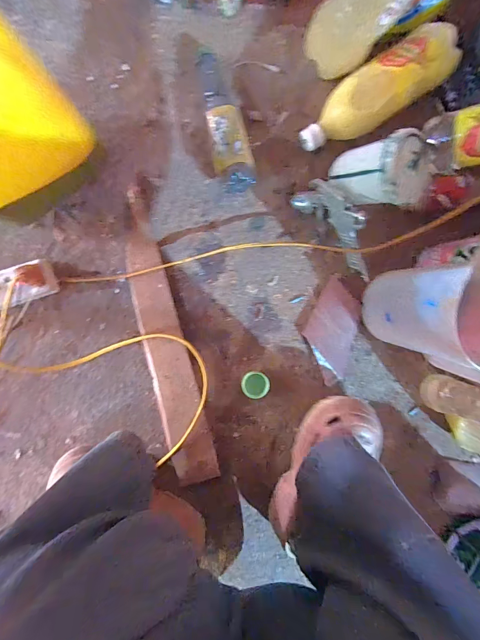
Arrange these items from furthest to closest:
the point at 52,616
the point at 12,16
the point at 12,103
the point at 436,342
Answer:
the point at 12,16 → the point at 436,342 → the point at 12,103 → the point at 52,616

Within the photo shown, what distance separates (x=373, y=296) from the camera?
1.654ft

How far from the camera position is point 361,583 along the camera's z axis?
0.877 ft

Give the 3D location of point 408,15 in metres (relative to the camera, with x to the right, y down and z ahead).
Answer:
(0.248, -0.448, 0.476)

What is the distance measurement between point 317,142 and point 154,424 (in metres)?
0.50

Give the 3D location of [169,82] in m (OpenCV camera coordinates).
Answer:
(-0.108, -0.363, 0.495)

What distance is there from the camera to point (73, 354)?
0.50 m

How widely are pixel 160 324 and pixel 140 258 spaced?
0.11 m

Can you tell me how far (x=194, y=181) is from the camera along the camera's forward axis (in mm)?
509

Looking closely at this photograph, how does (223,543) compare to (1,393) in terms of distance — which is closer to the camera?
(1,393)

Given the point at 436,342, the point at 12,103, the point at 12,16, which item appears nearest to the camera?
the point at 12,103

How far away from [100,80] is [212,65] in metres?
0.17

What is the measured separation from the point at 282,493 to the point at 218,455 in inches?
4.79

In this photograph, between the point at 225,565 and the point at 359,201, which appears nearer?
the point at 359,201

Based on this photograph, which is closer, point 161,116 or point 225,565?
point 161,116

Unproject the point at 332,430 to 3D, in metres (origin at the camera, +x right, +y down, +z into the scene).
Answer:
(0.137, 0.164, 0.483)

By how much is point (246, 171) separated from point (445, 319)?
326mm

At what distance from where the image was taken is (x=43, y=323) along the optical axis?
49.8 centimetres

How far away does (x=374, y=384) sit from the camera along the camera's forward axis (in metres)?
0.57

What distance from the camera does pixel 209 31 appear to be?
0.49 m

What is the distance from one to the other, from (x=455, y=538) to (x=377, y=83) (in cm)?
75.5

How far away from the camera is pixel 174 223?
0.51 m

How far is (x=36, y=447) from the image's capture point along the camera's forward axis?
504 millimetres
